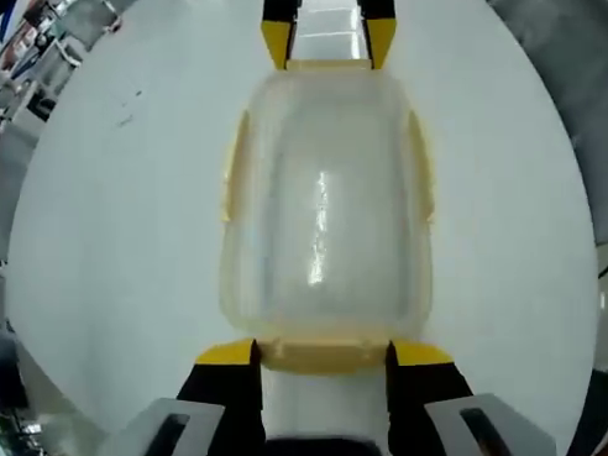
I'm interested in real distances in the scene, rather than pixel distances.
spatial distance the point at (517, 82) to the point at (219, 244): 375 millimeters.
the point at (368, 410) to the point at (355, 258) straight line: 119 millimeters.
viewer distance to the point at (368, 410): 158 millimeters.
